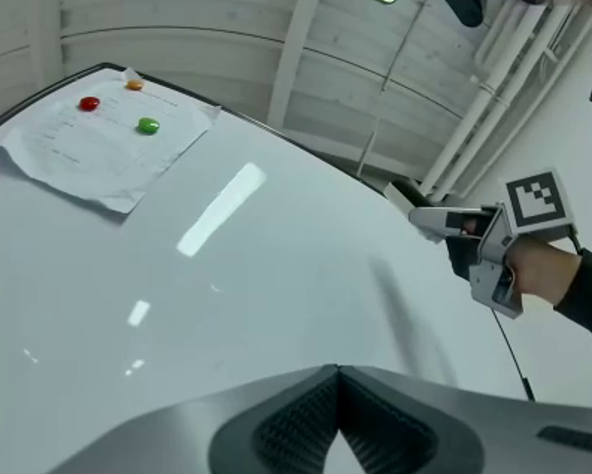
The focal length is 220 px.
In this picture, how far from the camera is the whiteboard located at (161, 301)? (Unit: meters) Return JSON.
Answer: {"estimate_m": 0.166}
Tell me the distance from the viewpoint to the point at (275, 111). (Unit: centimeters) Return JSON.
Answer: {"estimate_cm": 134.5}
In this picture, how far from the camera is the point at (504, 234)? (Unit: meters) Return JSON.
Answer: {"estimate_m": 0.169}
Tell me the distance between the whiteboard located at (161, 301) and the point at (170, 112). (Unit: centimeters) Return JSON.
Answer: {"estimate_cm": 32.1}
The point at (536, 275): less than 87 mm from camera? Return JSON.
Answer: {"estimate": false}
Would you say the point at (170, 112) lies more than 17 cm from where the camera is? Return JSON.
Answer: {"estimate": true}
